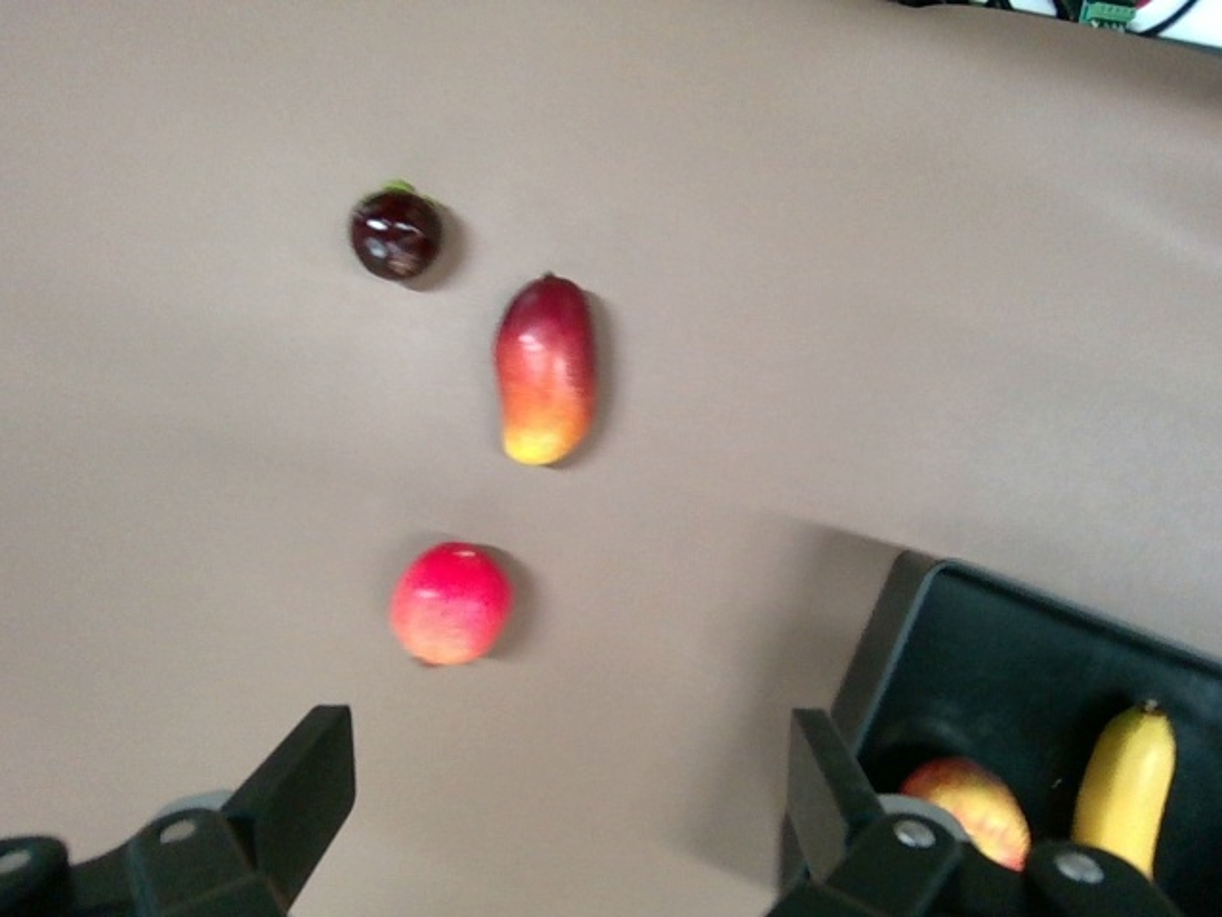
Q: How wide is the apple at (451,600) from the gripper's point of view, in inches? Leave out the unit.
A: 3.1
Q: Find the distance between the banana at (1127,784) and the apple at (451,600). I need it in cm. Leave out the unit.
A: 42.1
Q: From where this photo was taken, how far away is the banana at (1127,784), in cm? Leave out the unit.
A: 43.4
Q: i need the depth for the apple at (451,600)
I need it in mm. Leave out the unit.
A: 467
